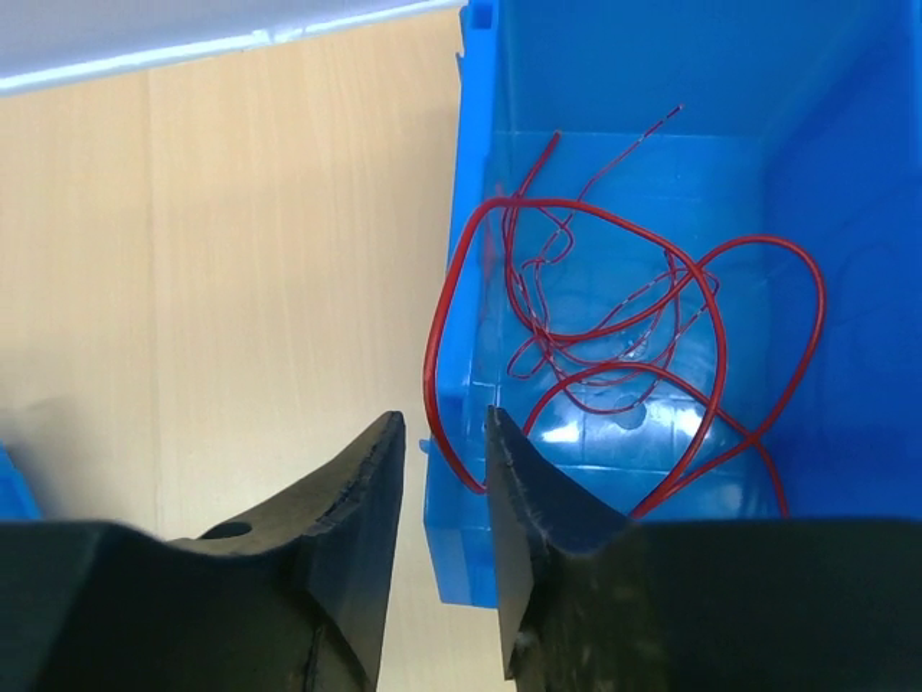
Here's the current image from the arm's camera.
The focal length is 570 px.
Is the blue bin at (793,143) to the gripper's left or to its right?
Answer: right
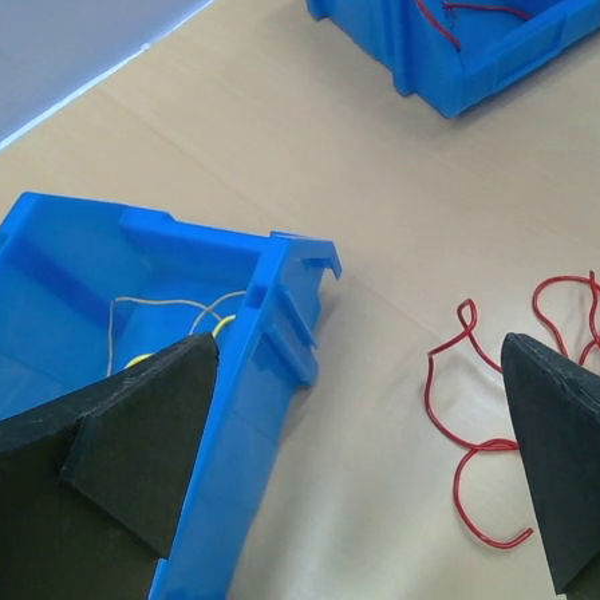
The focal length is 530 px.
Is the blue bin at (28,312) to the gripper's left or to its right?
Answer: left
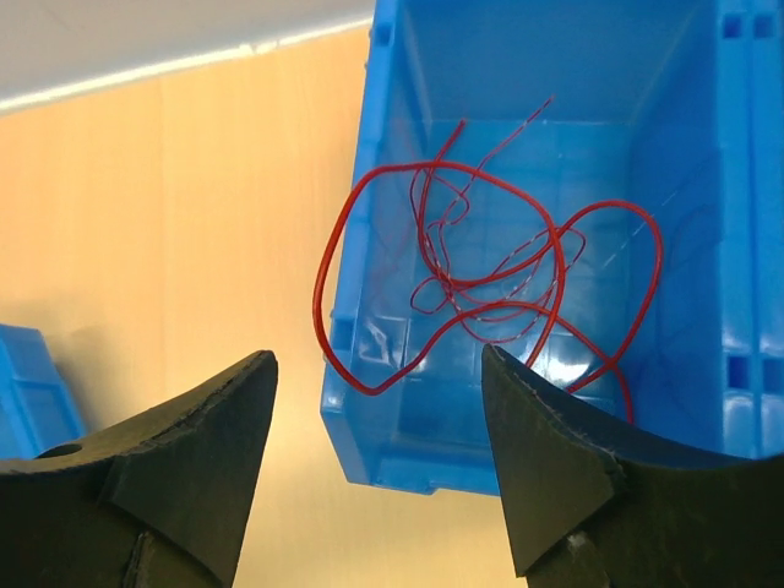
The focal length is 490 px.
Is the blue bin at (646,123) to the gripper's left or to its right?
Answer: right
